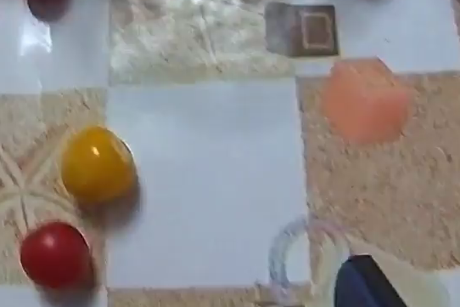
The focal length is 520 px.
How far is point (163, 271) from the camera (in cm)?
15.6
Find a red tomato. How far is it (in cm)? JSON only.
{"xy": [57, 260], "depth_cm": 14.6}
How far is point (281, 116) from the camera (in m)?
0.163
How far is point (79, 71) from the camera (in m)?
0.177
